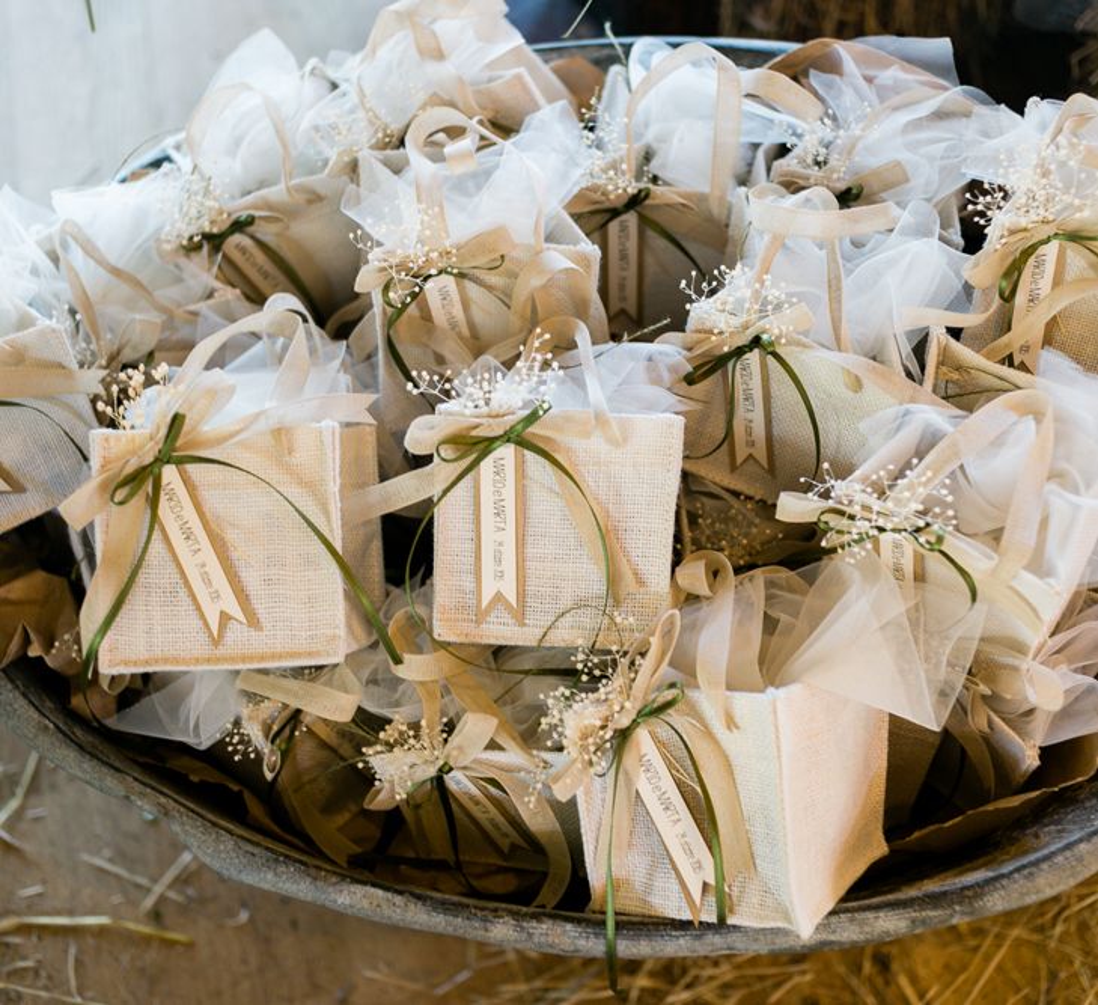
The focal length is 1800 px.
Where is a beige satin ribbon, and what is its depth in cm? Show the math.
Location: (198, 440)
Edges: (80, 612), (303, 341)
Size in the image = √((303 - 80)² + (612 - 341)²) = 351 px
Real size ≈ 13.9 cm
Distance = focal length · real size / size in the image = 1800 · 13.9 / 351 = 71.3 cm
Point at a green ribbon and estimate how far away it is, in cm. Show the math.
Location: (155, 487)
Edges: (110, 499), (399, 653)
Size in the image = √((399 - 110)² + (653 - 499)²) = 327 px
Real size ≈ 12.8 cm
Distance = focal length · real size / size in the image = 1800 · 12.8 / 327 = 70.5 cm
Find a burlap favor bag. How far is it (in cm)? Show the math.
Location: (229, 520)
Edges: (169, 668), (298, 318)
Size in the image = √((298 - 169)² + (668 - 318)²) = 373 px
Real size ≈ 14.9 cm
Distance = focal length · real size / size in the image = 1800 · 14.9 / 373 = 71.9 cm
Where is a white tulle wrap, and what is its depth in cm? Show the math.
Location: (823, 632)
Edges: (684, 617), (970, 653)
Size in the image = √((970 - 684)² + (653 - 617)²) = 288 px
Real size ≈ 11.3 cm
Distance = focal length · real size / size in the image = 1800 · 11.3 / 288 = 70.6 cm
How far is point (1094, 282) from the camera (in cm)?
73.9
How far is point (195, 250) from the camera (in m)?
0.856
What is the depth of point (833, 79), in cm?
84.6
